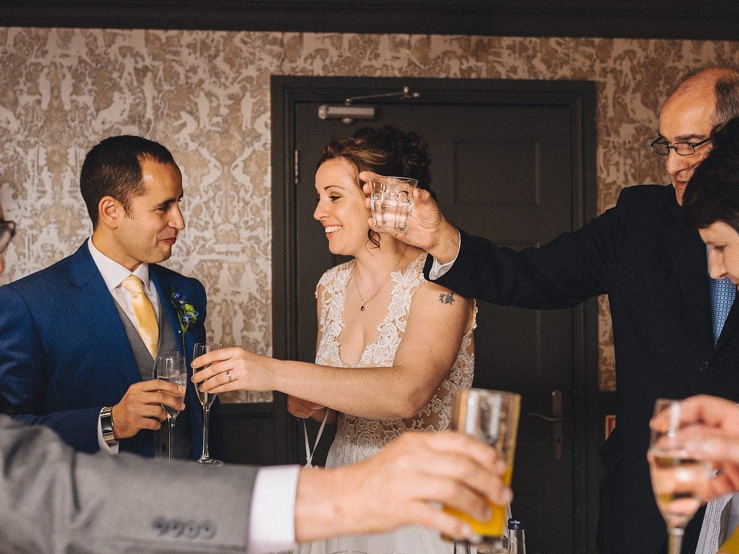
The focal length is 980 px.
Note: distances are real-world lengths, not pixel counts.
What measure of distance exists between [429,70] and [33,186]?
74.6 inches

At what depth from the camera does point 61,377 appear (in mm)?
2812

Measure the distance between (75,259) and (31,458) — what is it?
1.86 meters

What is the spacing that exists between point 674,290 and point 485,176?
2.17 meters

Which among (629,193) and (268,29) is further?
(268,29)

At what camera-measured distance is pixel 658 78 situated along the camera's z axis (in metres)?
4.74

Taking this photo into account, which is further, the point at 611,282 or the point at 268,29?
the point at 268,29

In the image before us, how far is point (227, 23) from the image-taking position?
462 cm

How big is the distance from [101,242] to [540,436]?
2480 mm

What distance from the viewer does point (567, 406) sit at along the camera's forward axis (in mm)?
4695

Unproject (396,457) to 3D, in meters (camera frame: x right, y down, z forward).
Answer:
(0.03, 0.21, 1.13)

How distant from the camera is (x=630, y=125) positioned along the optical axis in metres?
4.71

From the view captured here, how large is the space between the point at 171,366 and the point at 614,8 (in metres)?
3.17

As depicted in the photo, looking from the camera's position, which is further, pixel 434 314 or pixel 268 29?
pixel 268 29

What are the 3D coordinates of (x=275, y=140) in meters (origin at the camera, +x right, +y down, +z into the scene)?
(-0.43, -0.63, 4.61)

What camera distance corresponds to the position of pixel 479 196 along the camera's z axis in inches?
186

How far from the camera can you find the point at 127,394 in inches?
100

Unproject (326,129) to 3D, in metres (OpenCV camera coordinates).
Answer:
(-0.20, -0.69, 4.65)

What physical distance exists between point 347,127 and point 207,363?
7.55 ft

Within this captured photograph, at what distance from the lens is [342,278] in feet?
10.7

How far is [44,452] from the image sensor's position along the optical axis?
3.84 feet
